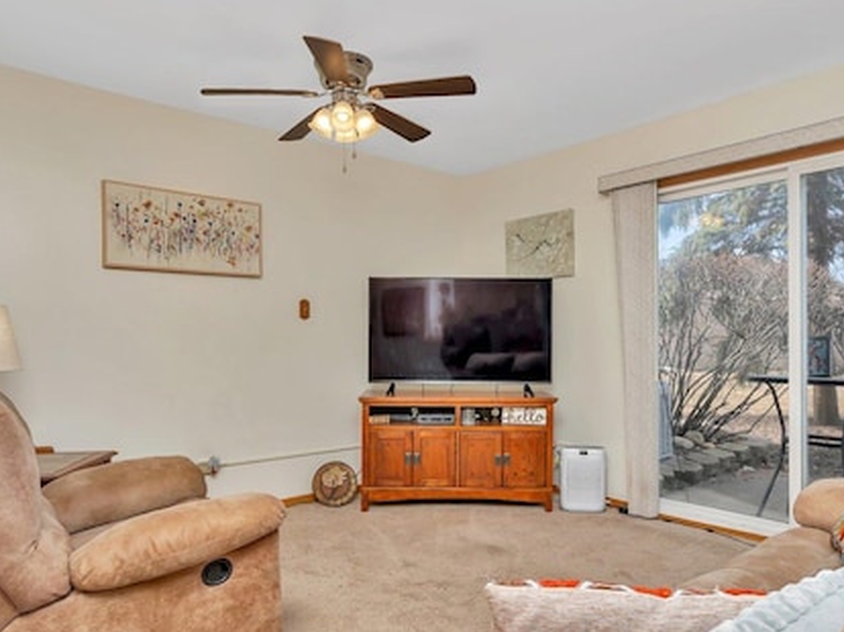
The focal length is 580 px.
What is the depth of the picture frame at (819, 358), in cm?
302.3
